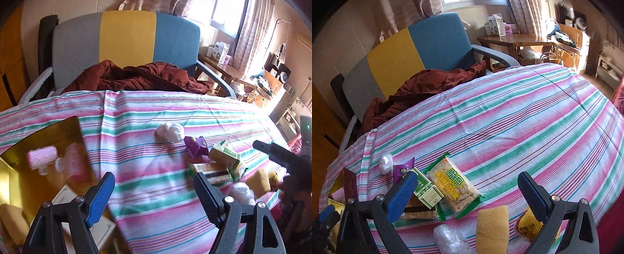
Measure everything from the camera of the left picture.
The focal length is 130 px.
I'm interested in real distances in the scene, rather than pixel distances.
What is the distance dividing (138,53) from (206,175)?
85.0 cm

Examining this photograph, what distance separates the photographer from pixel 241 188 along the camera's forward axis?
0.196 metres

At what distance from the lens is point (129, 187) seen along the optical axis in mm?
201

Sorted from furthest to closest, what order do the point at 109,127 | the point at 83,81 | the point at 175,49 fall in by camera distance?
the point at 175,49
the point at 83,81
the point at 109,127

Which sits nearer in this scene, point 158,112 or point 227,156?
point 227,156

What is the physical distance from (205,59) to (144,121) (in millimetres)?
1112

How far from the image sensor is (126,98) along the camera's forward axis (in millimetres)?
370

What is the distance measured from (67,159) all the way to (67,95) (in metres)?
0.288

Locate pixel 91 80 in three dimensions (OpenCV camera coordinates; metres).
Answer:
(-0.259, -0.195, 0.444)

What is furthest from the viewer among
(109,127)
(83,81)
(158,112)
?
(83,81)

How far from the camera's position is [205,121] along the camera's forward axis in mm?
374

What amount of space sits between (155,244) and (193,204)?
10.1 centimetres

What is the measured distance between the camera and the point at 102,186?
0.086 metres

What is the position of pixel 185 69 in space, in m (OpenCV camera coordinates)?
(0.234, -0.468, 0.928)

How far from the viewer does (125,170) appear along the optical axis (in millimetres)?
223

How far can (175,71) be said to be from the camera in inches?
21.11

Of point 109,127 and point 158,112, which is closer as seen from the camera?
point 109,127

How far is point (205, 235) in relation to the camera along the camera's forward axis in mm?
148

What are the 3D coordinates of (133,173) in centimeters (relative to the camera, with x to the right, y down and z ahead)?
(-4.1, 8.5, 21.8)

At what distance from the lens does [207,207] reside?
7.3 centimetres

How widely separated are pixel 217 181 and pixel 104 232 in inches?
8.64

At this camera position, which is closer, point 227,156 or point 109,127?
point 227,156

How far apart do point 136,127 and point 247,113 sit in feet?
1.741
